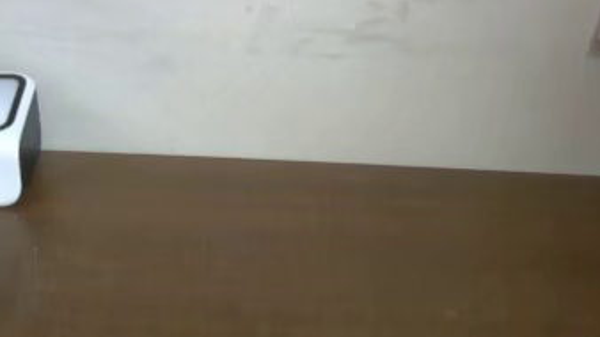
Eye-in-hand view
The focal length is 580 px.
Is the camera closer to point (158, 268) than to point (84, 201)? yes
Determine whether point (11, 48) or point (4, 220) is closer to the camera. point (4, 220)
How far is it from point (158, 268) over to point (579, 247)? about 0.363 m
